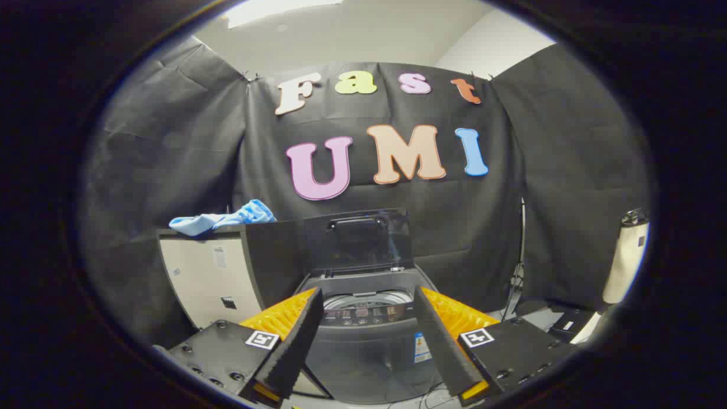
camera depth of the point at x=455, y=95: 0.847 m
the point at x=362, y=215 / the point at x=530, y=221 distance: 0.915 m
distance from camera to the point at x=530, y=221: 0.744 m
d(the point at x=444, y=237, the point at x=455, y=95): 0.913 m
